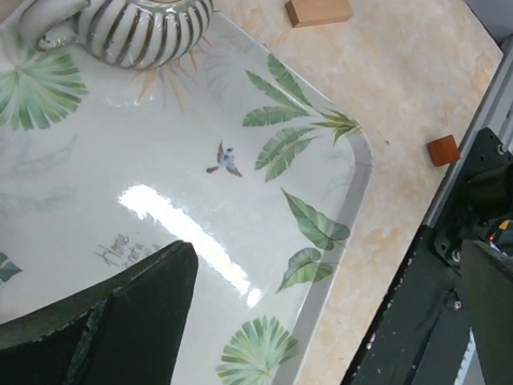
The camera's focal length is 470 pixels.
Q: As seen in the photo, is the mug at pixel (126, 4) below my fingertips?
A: no
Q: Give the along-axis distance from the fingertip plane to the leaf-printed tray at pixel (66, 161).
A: 0.141 meters
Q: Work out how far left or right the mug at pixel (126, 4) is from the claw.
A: left 0.127 meters
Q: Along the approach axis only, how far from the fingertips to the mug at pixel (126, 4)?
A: 0.198 meters
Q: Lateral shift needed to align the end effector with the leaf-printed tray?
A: left 0.180 meters
